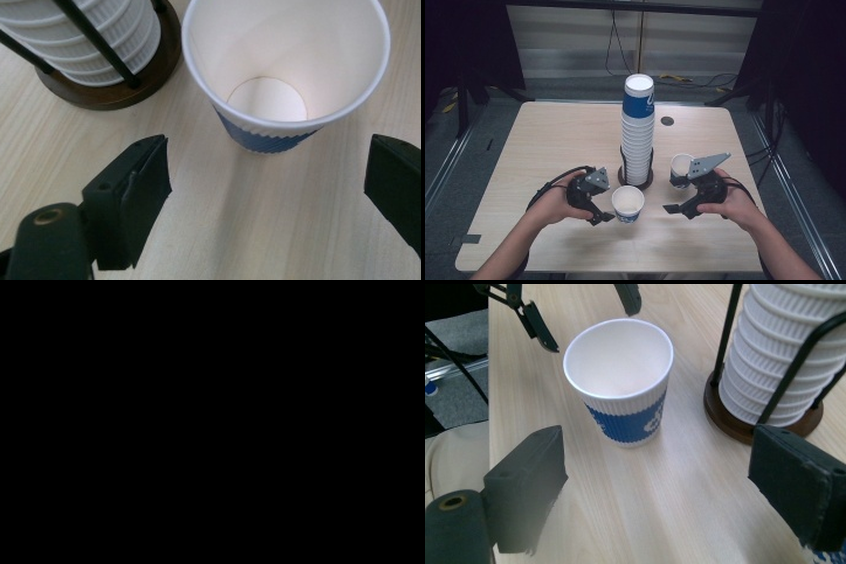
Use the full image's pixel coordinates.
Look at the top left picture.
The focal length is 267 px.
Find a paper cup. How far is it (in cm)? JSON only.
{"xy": [285, 64], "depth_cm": 17.3}
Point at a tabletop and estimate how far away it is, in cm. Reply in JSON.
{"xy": [54, 156], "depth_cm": 17.9}
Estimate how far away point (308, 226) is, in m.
0.165
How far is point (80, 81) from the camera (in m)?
0.180
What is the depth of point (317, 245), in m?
0.162
